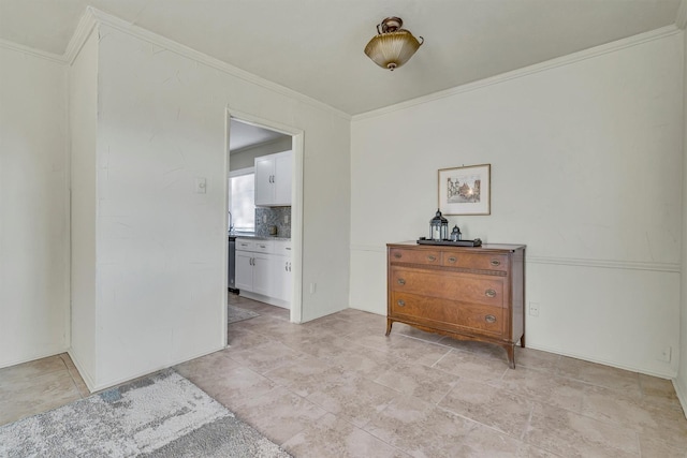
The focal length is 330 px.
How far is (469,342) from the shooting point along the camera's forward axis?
307 cm

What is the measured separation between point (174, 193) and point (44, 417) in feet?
5.14

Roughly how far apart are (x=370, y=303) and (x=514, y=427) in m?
2.36

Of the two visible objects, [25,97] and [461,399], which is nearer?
[461,399]

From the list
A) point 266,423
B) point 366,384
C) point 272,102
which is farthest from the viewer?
point 272,102

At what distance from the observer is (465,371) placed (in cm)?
249

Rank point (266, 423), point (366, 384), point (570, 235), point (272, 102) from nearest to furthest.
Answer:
1. point (266, 423)
2. point (366, 384)
3. point (570, 235)
4. point (272, 102)

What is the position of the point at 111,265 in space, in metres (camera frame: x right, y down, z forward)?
(-1.60, 0.25, 2.24)

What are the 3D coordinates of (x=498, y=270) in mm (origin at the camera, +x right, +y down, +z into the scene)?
(1228, 331, 2574)

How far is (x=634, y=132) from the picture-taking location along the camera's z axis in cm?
248

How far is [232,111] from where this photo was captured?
2928mm

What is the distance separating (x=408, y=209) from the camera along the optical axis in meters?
3.75

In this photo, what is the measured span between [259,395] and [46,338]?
2.06 metres

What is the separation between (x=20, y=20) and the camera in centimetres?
224

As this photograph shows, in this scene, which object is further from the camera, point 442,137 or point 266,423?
point 442,137

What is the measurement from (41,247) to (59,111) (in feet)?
3.81

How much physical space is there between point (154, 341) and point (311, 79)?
2.67 meters

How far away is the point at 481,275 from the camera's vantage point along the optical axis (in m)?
2.65

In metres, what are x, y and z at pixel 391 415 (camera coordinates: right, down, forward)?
(0.28, 1.10, 1.92)

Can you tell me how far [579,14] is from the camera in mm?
2182

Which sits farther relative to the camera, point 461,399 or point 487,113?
point 487,113

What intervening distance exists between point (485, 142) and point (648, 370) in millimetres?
2233

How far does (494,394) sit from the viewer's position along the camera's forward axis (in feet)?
7.07
